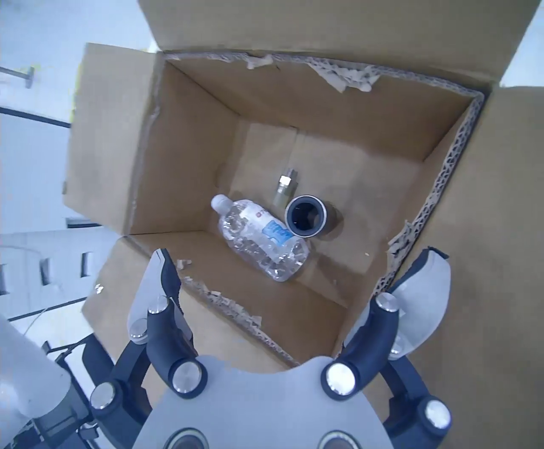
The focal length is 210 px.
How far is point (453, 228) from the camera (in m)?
0.114
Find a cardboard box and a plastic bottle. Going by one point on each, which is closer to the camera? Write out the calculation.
Cardboard box: pixel (176, 128), depth ≈ 27.5 cm
Plastic bottle: pixel (253, 234), depth ≈ 31.8 cm
Compare the depths: 27.5 < 31.8
Closer to the camera: cardboard box
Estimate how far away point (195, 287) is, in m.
0.227
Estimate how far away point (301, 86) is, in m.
0.186
